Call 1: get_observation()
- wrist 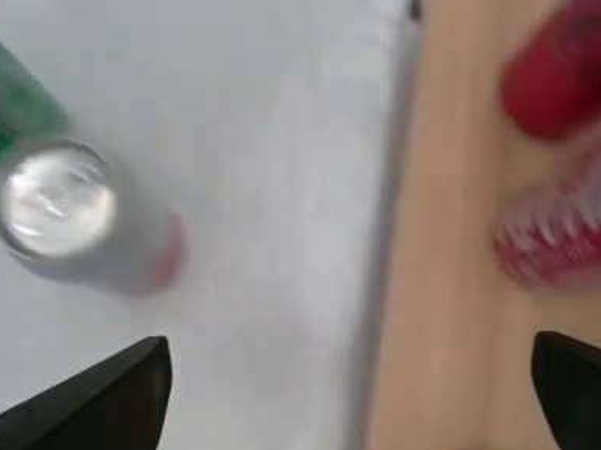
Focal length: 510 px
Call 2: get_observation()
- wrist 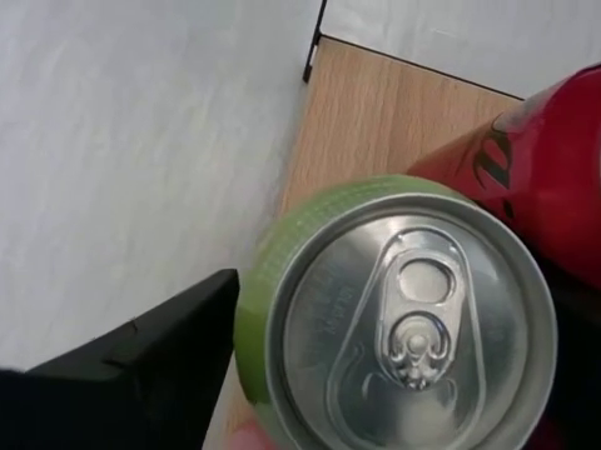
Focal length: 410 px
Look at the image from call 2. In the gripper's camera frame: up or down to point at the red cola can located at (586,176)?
up
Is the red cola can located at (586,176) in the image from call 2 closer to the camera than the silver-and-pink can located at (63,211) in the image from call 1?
yes
